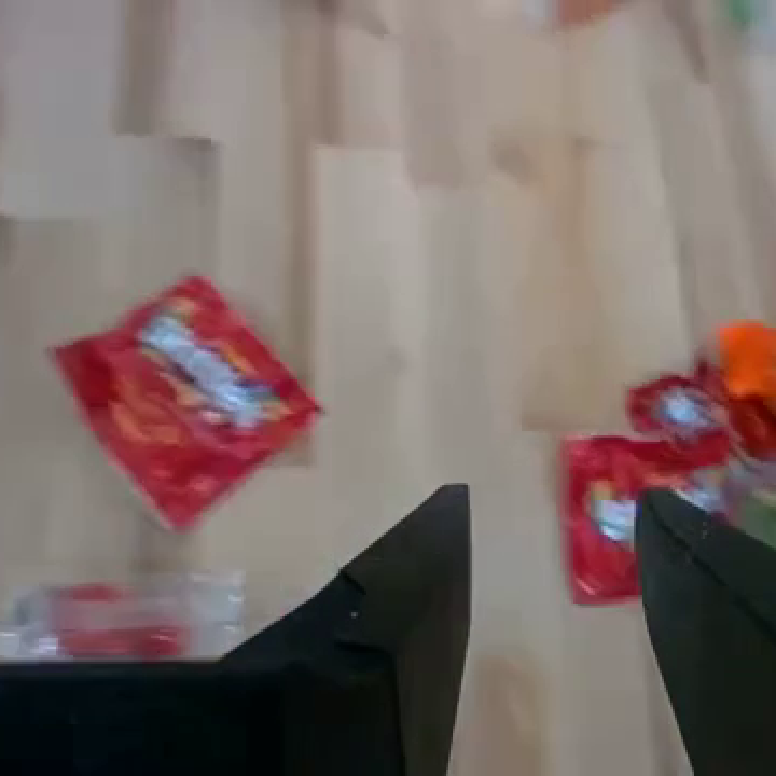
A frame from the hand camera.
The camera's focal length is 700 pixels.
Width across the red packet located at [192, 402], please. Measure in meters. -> 0.068 m, roughly.
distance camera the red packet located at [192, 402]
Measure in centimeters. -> Somewhere near 27.3 cm.
